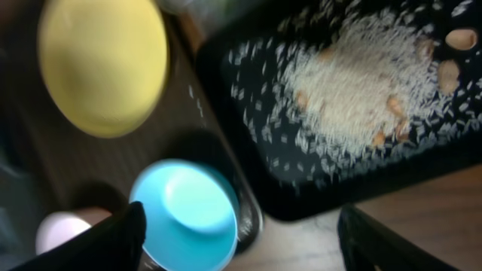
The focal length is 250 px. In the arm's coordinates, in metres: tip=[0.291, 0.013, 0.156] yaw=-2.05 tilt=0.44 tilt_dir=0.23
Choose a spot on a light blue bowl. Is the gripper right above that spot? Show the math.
Light blue bowl: pixel (183, 191)
Going straight down, the gripper lands at: (286, 153)
Error right in the image ≈ -0.120 m
Error up in the image ≈ -0.052 m
Image right, in the arm's axes = (cos(yaw), sin(yaw)) = (cos(-2.05), sin(-2.05)) = (-0.461, -0.887)
Image up, in the arm's axes = (-sin(yaw), cos(yaw)) = (0.887, -0.461)
Move = error right × image right + error up × image up = -0.120 × (-0.461, -0.887) + (-0.052) × (0.887, -0.461) = (0.009, 0.130) m
Goal = tip + move = (0.291, 0.013) + (0.009, 0.130) = (0.300, 0.143) m
Distance to move = √(0.009² + 0.130²) = 0.130 m
Lined up (within 0.02 m)? 0.130 ≥ 0.02, so no
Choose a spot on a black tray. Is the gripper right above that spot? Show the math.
Black tray: pixel (291, 202)
Going straight down, the gripper lands at: (286, 153)
Error right in the image ≈ 0.007 m
Error up in the image ≈ -0.052 m
Image right, in the arm's axes = (cos(yaw), sin(yaw)) = (cos(-2.05), sin(-2.05)) = (-0.461, -0.887)
Image up, in the arm's axes = (-sin(yaw), cos(yaw)) = (0.887, -0.461)
Move = error right × image right + error up × image up = 0.007 × (-0.461, -0.887) + (-0.052) × (0.887, -0.461) = (-0.049, 0.018) m
Goal = tip + move = (0.291, 0.013) + (-0.049, 0.018) = (0.242, 0.031) m
Distance to move = √((-0.049)² + 0.018²) = 0.052 m
Lined up (within 0.02 m)? 0.052 ≥ 0.02, so no
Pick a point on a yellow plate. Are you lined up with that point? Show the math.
Yellow plate: pixel (102, 42)
Going straight down, the gripper lands at: (286, 153)
Error right in the image ≈ -0.224 m
Error up in the image ≈ 0.126 m
Image right, in the arm's axes = (cos(yaw), sin(yaw)) = (cos(-2.05), sin(-2.05)) = (-0.461, -0.887)
Image up, in the arm's axes = (-sin(yaw), cos(yaw)) = (0.887, -0.461)
Move = error right × image right + error up × image up = -0.224 × (-0.461, -0.887) + 0.126 × (0.887, -0.461) = (0.215, 0.141) m
Goal = tip + move = (0.291, 0.013) + (0.215, 0.141) = (0.506, 0.154) m
Distance to move = √(0.215² + 0.141²) = 0.257 m
Lined up (within 0.02 m)? 0.257 ≥ 0.02, so no
